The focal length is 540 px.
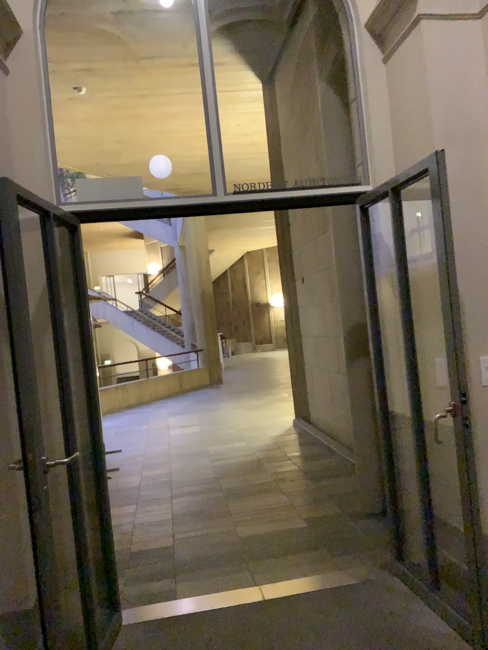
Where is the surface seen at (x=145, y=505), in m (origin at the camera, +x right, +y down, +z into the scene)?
(-0.82, 1.56, 4.51)

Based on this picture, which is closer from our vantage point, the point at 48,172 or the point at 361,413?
the point at 48,172

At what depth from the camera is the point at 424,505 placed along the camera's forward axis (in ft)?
9.79

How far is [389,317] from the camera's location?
2.88m

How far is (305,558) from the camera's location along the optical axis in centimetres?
331

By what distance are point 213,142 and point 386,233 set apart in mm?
1088

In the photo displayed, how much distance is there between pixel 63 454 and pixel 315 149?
3.06m

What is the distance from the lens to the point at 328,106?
13.6ft

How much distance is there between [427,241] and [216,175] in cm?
121

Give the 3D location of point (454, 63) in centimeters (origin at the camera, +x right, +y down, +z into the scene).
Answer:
(106, -127, 270)

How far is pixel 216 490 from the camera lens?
15.6 ft

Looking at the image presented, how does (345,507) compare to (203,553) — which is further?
(345,507)

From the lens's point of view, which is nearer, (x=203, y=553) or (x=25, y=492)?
(x=25, y=492)

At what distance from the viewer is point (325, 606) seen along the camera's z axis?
2764 millimetres

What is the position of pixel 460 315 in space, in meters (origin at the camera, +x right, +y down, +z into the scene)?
(0.92, -0.01, 2.31)

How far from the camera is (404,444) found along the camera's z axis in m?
3.08

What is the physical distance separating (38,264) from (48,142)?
971 millimetres

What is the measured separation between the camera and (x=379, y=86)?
10.2 feet

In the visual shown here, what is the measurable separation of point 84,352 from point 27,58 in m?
1.56

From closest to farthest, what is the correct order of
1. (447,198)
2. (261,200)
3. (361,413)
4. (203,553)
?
(447,198) < (261,200) < (203,553) < (361,413)

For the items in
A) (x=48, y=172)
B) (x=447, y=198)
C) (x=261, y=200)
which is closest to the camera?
(x=447, y=198)

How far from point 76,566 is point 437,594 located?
1.72 meters

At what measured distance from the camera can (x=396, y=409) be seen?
2.88 metres
